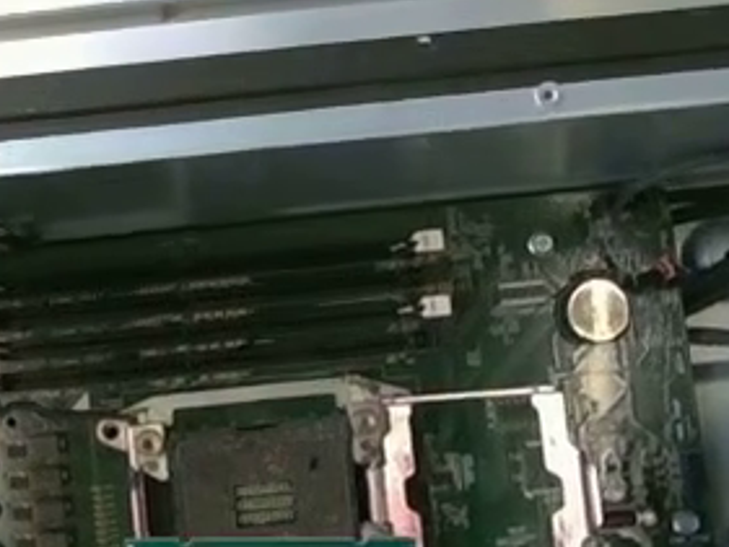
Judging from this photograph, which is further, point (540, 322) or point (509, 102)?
point (540, 322)

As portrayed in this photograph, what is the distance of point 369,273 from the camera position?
0.34 metres

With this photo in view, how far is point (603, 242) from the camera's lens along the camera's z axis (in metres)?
0.35

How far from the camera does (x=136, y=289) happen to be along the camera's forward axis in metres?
0.33

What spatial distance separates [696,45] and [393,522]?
0.591 feet

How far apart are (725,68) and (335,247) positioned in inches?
6.24

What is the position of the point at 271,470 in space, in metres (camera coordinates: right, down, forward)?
(-0.030, 0.063, 0.328)

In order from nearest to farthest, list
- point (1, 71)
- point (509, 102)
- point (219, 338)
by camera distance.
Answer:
1. point (509, 102)
2. point (219, 338)
3. point (1, 71)

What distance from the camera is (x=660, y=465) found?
0.35 metres

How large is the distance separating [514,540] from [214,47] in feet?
0.64

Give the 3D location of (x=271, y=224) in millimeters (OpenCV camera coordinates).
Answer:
(-31, -16, 338)

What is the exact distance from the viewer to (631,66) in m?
0.20

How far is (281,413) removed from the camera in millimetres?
333

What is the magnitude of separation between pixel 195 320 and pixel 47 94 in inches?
6.00

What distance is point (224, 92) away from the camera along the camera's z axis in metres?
0.19

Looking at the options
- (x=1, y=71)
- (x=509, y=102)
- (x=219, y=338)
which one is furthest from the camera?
(x=1, y=71)

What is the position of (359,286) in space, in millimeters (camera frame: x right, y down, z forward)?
(-3, 4, 339)

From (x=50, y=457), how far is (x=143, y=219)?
0.08 m

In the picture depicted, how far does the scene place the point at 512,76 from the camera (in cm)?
19.9

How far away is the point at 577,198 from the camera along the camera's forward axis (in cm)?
35.4

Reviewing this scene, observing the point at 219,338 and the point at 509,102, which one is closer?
the point at 509,102
